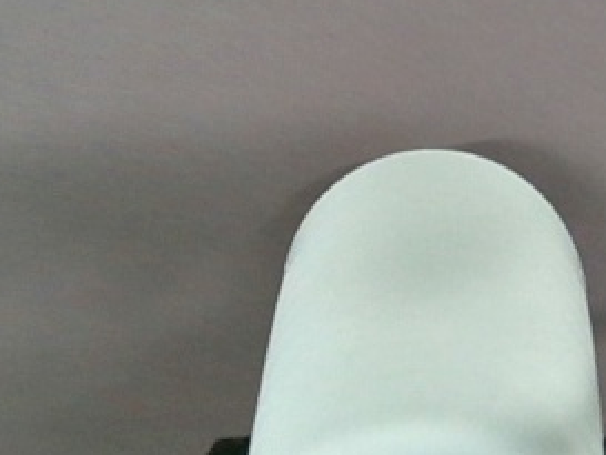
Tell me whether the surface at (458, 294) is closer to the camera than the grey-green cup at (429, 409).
No
